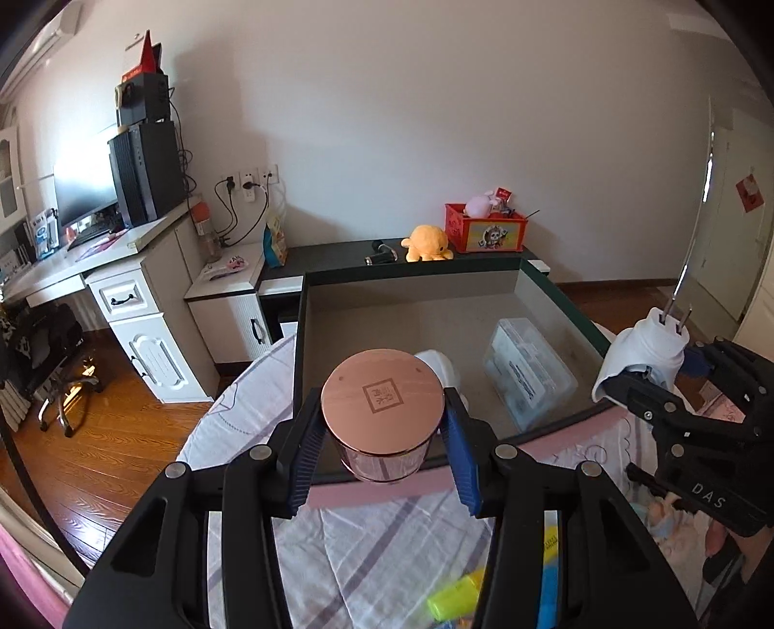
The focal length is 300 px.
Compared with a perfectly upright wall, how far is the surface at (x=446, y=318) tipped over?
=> 88 degrees
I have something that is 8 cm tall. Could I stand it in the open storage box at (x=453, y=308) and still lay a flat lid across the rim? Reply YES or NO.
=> NO
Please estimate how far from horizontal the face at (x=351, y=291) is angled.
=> 80 degrees
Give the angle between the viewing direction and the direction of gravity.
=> 54 degrees
